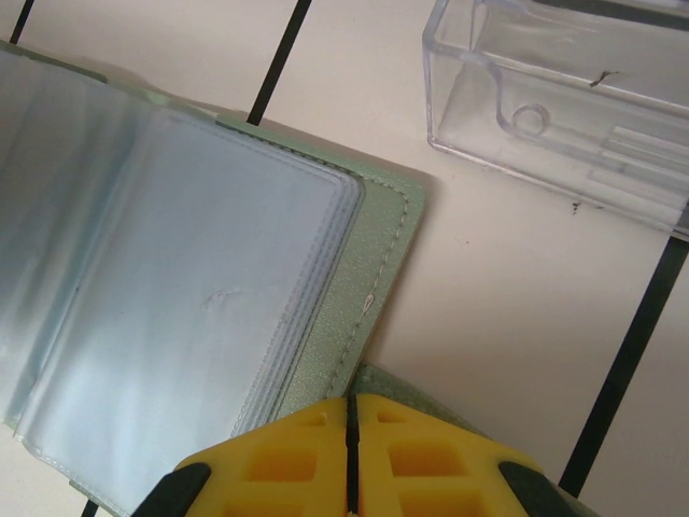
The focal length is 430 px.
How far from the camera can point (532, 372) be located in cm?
8.7

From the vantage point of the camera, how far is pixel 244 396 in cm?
9.7

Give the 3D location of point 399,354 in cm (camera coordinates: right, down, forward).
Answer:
(1.2, 2.0, 9.5)

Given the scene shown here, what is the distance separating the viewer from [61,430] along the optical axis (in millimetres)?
111

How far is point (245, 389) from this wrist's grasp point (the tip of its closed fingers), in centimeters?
2.5

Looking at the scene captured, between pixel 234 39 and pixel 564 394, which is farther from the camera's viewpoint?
pixel 234 39

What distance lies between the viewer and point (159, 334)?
10.4cm

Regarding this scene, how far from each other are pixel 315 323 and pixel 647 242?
0.069m

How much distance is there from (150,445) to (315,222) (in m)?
0.068

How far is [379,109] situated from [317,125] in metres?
0.016

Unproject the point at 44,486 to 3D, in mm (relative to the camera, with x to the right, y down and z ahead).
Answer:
(-86, 64, 121)

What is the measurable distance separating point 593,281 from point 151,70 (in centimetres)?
12.9

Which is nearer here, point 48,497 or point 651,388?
point 651,388

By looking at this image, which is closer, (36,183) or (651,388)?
(651,388)

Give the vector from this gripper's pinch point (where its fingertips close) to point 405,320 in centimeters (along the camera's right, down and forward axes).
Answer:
(1.2, -2.2, 0.2)

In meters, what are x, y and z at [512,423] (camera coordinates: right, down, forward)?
(0.035, 0.033, 0.087)

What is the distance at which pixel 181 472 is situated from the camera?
6.3 cm

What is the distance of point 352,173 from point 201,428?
0.069 m

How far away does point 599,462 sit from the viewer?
0.082m

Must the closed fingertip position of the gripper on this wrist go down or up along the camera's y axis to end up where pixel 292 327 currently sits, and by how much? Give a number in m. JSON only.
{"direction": "up", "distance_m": 0.020}

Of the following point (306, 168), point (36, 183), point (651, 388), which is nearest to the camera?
point (651, 388)

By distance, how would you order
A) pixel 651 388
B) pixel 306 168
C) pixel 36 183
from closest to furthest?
pixel 651 388
pixel 306 168
pixel 36 183

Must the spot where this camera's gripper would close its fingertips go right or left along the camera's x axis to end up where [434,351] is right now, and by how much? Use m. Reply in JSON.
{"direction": "right", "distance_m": 0.018}

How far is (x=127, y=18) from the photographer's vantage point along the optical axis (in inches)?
5.06

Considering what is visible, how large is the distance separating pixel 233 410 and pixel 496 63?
99mm

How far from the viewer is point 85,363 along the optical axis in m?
0.110

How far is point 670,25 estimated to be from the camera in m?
0.084
